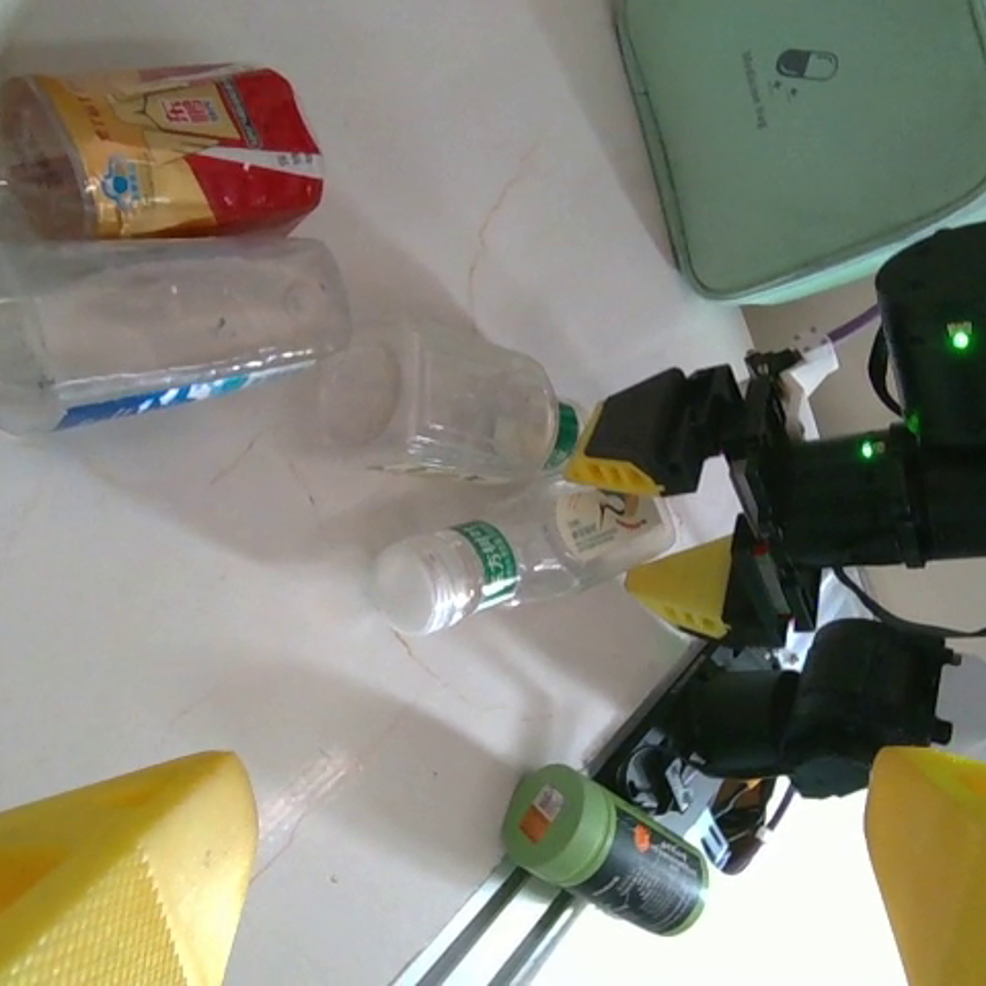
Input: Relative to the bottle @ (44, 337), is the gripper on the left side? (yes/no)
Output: No.
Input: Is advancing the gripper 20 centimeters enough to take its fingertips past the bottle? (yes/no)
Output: Yes.
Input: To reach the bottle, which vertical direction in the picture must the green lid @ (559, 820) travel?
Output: Up.
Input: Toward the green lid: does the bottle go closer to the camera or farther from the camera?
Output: Farther.
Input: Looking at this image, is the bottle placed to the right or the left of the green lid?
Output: Left.
